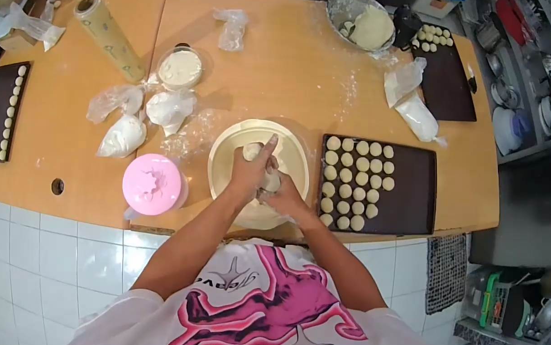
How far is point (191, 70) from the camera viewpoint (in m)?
0.65

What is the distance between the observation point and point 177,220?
61.6 centimetres

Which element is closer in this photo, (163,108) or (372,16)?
(163,108)

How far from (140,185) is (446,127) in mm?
841

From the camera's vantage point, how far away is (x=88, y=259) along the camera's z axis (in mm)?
1226

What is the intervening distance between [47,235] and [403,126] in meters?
1.78

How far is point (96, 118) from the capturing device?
0.61 meters

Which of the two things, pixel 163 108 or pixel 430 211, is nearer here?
pixel 163 108

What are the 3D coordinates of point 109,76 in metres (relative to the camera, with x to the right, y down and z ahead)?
(-0.482, -0.280, 0.676)

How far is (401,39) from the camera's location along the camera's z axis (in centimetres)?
74.7

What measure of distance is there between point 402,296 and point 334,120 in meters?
1.26

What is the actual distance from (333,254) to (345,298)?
0.262 feet

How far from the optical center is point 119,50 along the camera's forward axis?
50.8 cm

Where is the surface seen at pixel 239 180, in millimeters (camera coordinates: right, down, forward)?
(-59, 14, 459)

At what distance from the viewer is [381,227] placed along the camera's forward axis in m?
0.68

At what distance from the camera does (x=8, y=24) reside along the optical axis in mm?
476

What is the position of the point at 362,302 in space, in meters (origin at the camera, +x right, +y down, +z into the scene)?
(0.147, 0.209, 0.401)

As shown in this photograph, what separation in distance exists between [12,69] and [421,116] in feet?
4.39

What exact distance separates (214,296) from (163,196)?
24.5cm

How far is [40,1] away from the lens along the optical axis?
638 millimetres
